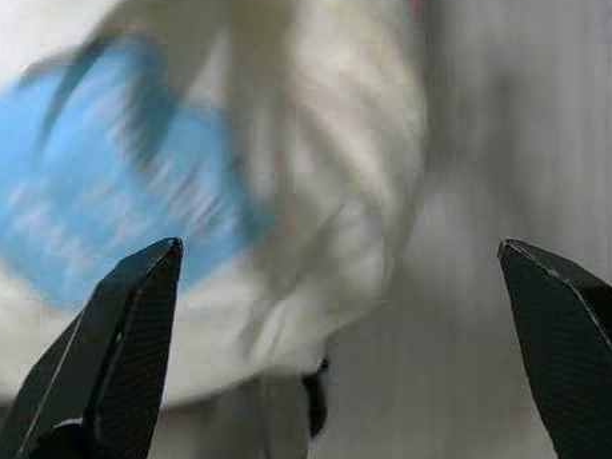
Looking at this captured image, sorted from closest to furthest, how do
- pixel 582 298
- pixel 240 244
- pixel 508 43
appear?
1. pixel 582 298
2. pixel 240 244
3. pixel 508 43

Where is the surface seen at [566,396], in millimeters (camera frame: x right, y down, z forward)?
(41, 26, 90)

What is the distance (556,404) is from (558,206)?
63.3cm

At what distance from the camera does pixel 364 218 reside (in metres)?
0.201

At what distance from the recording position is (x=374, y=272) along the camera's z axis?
21.0 cm

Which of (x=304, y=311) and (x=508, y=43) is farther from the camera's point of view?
(x=508, y=43)

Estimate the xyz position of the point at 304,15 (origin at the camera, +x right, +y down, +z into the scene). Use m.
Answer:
(-0.001, -0.088, 0.223)

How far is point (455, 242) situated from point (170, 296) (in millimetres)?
604

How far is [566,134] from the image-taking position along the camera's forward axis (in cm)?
66.1

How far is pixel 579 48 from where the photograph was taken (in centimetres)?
65.6

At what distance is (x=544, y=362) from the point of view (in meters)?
0.098

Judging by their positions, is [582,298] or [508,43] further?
[508,43]

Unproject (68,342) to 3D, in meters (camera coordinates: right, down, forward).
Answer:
(-0.033, 0.016, 0.077)

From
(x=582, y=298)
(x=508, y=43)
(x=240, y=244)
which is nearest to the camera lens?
(x=582, y=298)

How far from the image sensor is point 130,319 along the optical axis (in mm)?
80

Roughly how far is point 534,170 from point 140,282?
655 millimetres

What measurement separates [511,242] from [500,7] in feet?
2.069

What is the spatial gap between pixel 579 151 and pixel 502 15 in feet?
0.615

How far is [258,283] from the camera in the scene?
0.170 m

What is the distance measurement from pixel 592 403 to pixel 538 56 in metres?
0.662

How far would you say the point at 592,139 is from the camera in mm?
662

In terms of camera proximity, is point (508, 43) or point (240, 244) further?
point (508, 43)

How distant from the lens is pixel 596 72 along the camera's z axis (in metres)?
0.657
